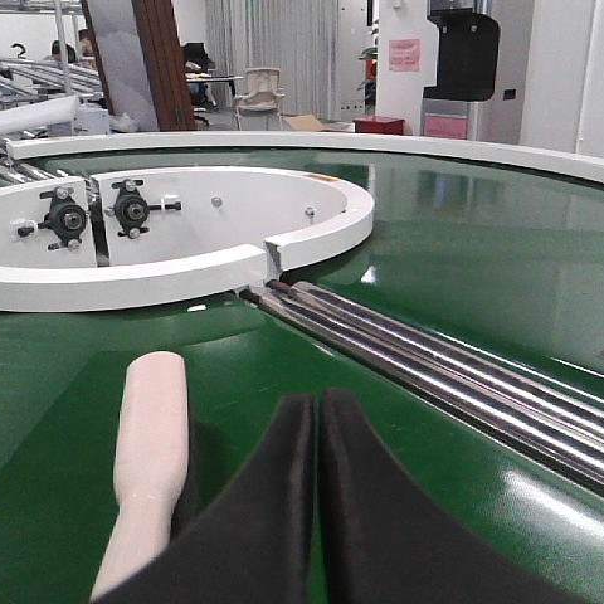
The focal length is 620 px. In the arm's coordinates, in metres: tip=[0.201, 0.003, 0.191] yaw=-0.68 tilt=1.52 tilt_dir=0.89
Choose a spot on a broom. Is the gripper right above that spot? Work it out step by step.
Broom: at (154, 428)
Spot straight below the gripper: below the image
Error right in the image ~ -0.079 m
Error up in the image ~ 0.177 m
Image right, in the arm's axes = (cos(yaw), sin(yaw)) = (cos(-0.68), sin(-0.68)) = (0.778, -0.629)
Image up, in the arm's axes = (-sin(yaw), cos(yaw)) = (0.629, 0.778)
Move = error right * image right + error up * image up = -0.079 * (0.778, -0.629) + 0.177 * (0.629, 0.778) = (0.050, 0.187) m
Goal = tip + move = (0.201, 0.003) + (0.050, 0.187) = (0.251, 0.190) m
Length of the move = sqrt(0.050**2 + 0.187**2) = 0.194 m
Lined up (within 0.02 m)? 0.194 >= 0.02, so no
